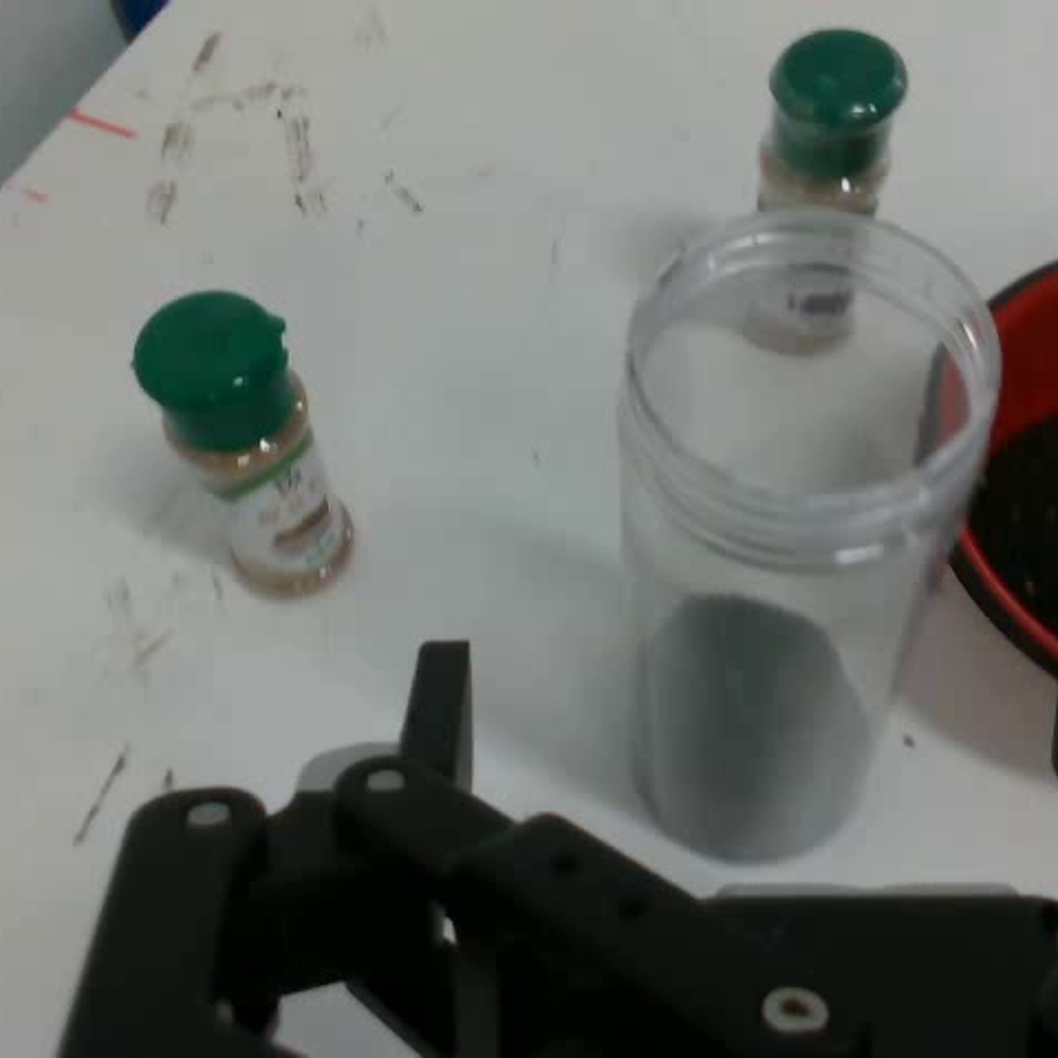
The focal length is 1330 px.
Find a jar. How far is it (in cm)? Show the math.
Position in the image: (208, 358)
Edges: (190, 463), (309, 423)
Apparent size = √((309 - 190)² + (463 - 423)²) = 126 px
Physical size ≈ 3.2 cm
Depth = focal length × physical size / apparent size = 1330 × 3.2 / 126 = 33.8 cm
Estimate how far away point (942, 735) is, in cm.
36.8
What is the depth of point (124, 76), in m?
0.54
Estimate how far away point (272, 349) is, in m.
0.33
